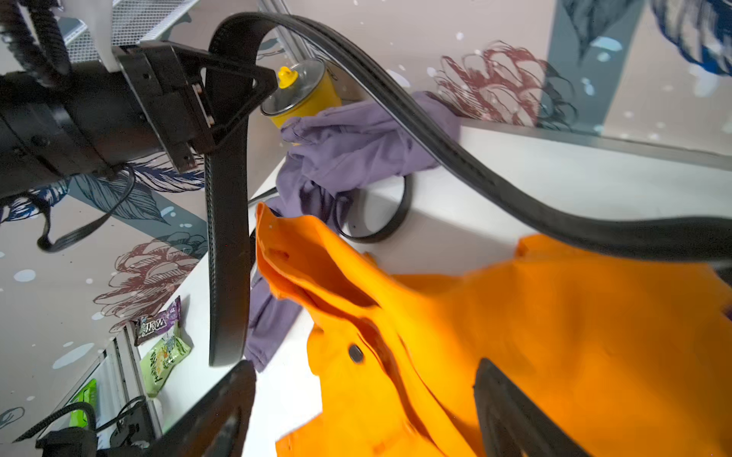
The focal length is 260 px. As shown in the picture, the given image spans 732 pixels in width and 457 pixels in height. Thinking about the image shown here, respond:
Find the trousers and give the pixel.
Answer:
[555,336]

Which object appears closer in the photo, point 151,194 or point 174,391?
point 174,391

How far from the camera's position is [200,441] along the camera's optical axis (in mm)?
65

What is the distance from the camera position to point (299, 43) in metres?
0.64

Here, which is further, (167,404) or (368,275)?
(167,404)

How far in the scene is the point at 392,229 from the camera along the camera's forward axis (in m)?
0.43

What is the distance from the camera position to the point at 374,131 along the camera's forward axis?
0.43 meters

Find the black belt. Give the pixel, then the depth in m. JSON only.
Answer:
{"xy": [226, 237], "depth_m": 0.222}

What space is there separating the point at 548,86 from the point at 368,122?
276 mm

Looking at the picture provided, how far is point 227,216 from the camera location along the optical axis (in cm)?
21.9

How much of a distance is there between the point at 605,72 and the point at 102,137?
0.52m

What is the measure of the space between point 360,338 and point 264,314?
23.5cm

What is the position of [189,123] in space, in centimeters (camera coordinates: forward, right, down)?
(16.7, -11.3, -6.2)

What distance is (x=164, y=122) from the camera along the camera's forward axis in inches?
6.20

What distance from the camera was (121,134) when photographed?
16.0 centimetres

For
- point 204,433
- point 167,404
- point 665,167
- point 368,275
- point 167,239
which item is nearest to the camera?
point 204,433

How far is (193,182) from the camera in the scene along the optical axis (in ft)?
1.99

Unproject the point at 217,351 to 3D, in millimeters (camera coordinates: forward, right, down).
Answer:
(244, -139, 112)

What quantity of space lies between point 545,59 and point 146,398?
0.84 metres
